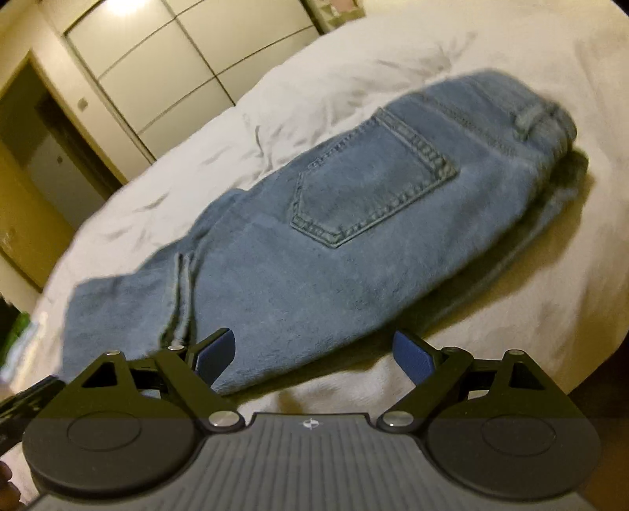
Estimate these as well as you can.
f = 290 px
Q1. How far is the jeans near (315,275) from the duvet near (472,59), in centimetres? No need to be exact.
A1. about 46 cm

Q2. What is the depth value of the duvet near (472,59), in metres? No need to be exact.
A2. about 0.34 m

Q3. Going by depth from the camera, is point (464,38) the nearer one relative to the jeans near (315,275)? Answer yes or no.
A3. no

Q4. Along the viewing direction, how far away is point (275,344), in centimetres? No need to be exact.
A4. about 18 cm

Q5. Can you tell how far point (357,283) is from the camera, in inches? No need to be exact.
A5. about 7 in

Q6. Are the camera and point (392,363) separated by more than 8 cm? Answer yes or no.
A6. yes

